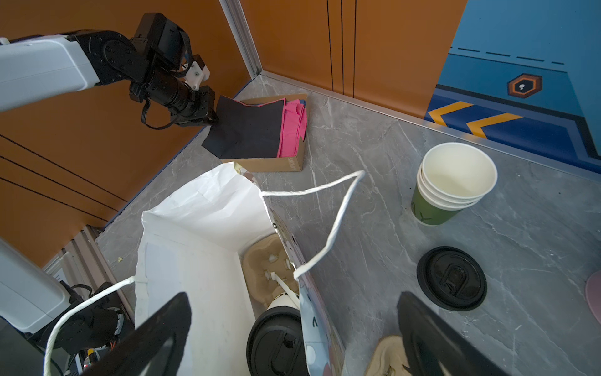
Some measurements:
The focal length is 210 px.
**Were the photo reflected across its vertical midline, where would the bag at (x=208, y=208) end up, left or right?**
right

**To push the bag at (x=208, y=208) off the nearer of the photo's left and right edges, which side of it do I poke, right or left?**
right

